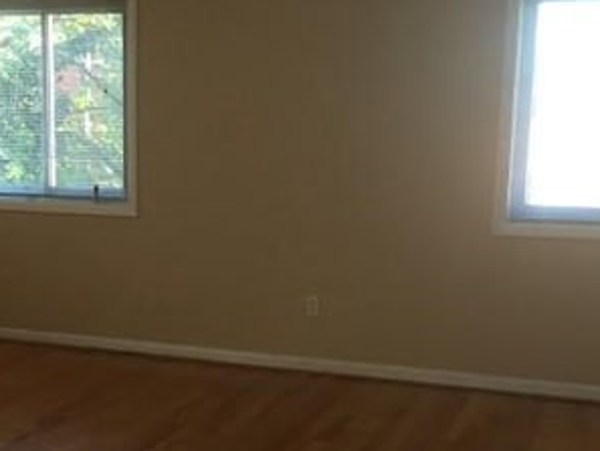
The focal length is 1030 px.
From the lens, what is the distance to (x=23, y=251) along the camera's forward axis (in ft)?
21.0

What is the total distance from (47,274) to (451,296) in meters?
2.52

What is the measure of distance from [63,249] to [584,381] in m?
3.15

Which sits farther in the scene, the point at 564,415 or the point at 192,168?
the point at 192,168

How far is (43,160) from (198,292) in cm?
132

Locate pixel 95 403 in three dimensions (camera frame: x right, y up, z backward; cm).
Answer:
(-102, -89, -503)

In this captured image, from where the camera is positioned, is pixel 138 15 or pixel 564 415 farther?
pixel 138 15

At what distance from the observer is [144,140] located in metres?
6.07

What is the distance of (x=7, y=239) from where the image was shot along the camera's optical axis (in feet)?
21.1

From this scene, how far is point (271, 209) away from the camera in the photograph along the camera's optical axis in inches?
231

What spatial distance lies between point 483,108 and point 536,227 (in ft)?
2.21

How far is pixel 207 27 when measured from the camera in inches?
232

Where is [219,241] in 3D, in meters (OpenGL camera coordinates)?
(-0.47, -0.10, -5.98)

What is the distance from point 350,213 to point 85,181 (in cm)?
169

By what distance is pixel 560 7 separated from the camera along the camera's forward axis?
5.39 meters

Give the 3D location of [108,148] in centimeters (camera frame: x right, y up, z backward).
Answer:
(-116, 46, -620)

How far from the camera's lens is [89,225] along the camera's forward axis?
246 inches

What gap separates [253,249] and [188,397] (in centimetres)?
107

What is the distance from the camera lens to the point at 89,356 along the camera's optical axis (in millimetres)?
6055

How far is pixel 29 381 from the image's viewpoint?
5.44 m
